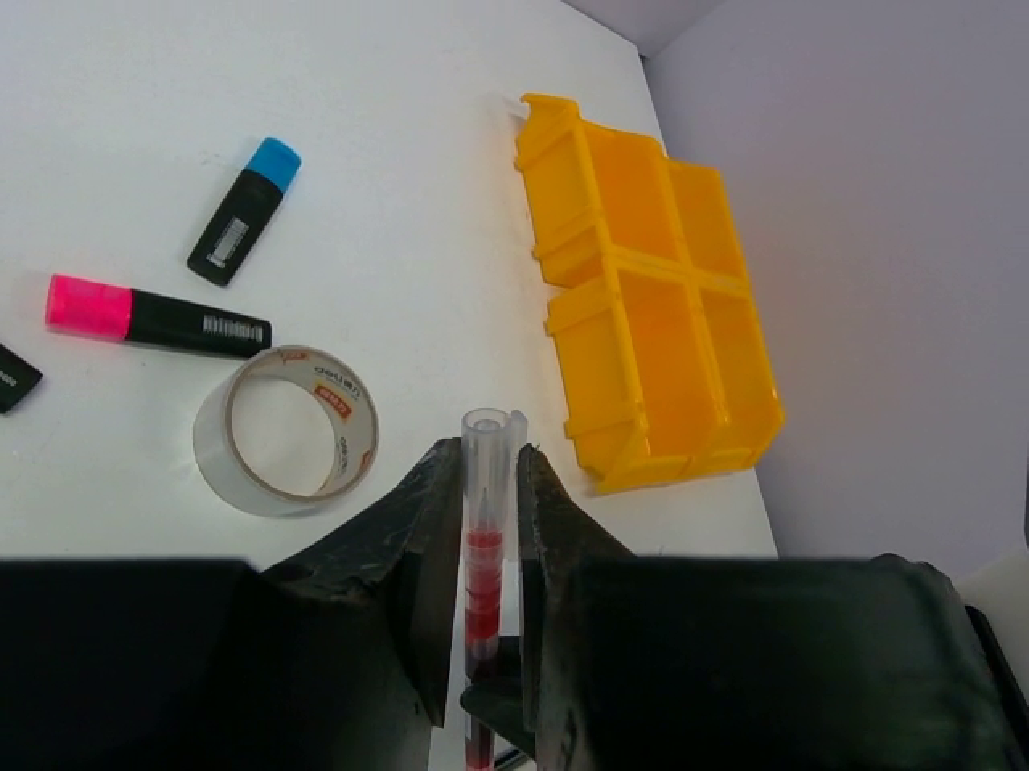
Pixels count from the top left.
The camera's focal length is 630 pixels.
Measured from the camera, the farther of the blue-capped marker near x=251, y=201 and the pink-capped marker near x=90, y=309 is the blue-capped marker.
